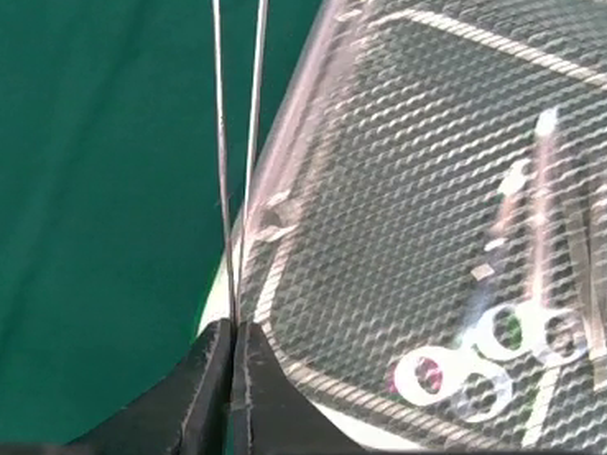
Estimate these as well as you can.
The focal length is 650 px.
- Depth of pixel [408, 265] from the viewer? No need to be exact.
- The depth is 0.34 metres.
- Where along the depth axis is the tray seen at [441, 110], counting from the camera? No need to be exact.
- About 0.36 metres.
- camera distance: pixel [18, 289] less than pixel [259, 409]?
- No.
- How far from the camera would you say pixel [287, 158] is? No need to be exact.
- That's 0.28 metres.
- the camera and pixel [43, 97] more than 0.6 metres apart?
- No.
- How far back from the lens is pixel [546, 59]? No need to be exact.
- It's about 0.37 metres away.
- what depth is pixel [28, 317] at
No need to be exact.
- The depth is 0.32 metres.
